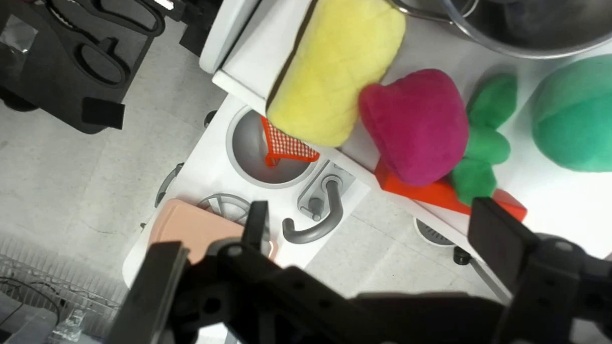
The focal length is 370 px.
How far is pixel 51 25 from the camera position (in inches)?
13.11

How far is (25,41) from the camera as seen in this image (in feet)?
1.12

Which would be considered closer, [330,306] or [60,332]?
[330,306]

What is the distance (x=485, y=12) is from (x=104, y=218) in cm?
128.8

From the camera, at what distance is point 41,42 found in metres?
0.34

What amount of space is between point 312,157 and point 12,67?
1.392 feet

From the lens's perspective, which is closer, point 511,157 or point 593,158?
point 593,158

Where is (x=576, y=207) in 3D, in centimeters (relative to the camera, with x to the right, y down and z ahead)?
(18.5, 2.5, 25.4)

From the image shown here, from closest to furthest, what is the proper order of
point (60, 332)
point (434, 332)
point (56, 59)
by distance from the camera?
point (434, 332), point (56, 59), point (60, 332)

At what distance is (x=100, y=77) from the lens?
0.35 metres

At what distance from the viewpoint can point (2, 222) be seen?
1217mm

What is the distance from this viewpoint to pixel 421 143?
0.18 m

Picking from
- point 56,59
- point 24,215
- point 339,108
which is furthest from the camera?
point 24,215

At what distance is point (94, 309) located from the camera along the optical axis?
49.11 inches

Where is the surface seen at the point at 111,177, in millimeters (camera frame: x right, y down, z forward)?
(-612, 16, 1163)

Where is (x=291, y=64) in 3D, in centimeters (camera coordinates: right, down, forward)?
(-0.7, -5.5, 18.9)

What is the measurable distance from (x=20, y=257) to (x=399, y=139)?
1519 mm

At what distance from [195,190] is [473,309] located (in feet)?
2.09

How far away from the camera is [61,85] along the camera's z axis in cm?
35.6

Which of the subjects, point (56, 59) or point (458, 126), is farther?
point (56, 59)

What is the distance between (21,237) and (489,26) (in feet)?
4.94

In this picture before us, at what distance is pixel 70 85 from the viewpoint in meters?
0.36

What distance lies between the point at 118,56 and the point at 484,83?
12.39 inches
